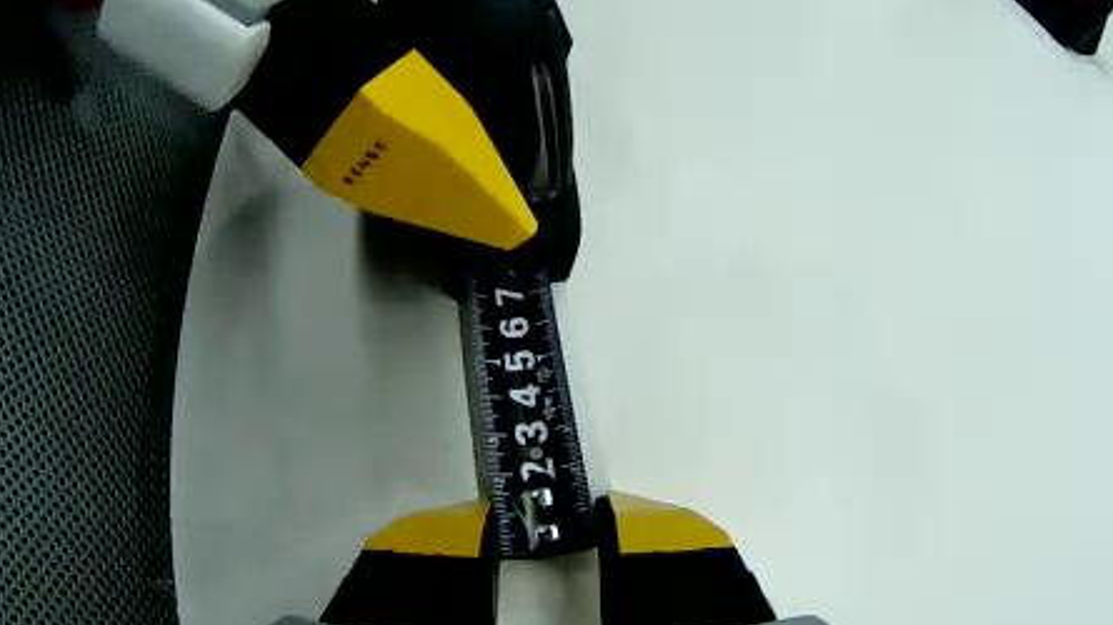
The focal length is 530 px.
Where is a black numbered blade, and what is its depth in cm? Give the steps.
Location: (531, 463)
Endpoints: (474, 423), (570, 404)
Size in the image = sqrt((570 - 474)^2 + (423 - 404)^2) = 98 px
True size ≈ 2.4 cm
Depth = focal length * true size / size in the image = 530 * 2.4 / 98 = 13.0 cm
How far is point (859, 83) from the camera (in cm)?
20.5
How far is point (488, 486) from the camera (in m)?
0.118
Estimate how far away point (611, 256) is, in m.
0.165
